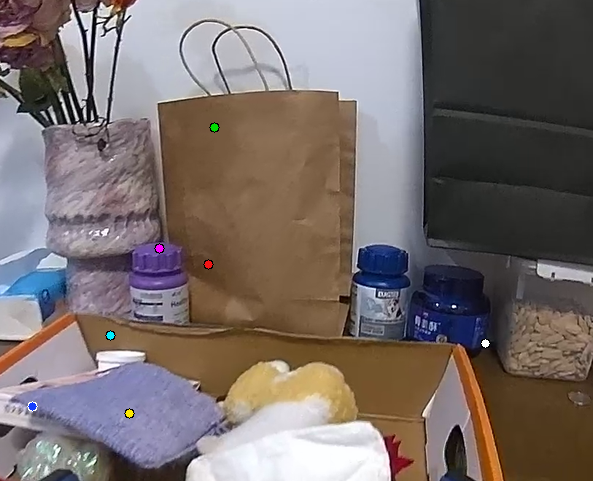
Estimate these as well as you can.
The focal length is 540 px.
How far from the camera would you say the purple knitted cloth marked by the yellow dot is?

0.283 meters

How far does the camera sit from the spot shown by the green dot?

0.563 meters

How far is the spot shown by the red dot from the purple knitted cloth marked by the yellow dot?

0.313 meters

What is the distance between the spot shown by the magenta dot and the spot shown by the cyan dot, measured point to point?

0.137 meters

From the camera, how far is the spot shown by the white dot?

0.566 meters

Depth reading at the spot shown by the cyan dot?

0.443 meters

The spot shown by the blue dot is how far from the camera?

0.258 meters

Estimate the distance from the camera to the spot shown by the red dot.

0.588 meters

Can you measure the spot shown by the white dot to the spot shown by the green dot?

0.373 meters

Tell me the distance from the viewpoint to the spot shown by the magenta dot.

0.558 meters

